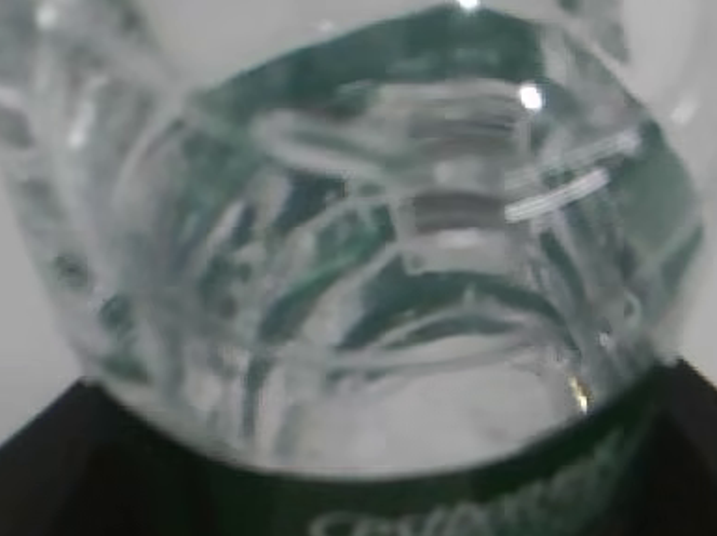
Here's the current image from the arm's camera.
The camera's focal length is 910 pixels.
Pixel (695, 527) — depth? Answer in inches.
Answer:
The camera is 3.5 in from pixel (695, 527).
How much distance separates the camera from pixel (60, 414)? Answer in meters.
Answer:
0.094 m or so.
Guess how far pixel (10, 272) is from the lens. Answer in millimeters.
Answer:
About 235 mm.
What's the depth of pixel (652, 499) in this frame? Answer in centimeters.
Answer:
10.1 cm, roughly.
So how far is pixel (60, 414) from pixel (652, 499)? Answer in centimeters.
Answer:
6.2 cm or so.
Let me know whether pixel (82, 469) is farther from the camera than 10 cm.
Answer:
nope
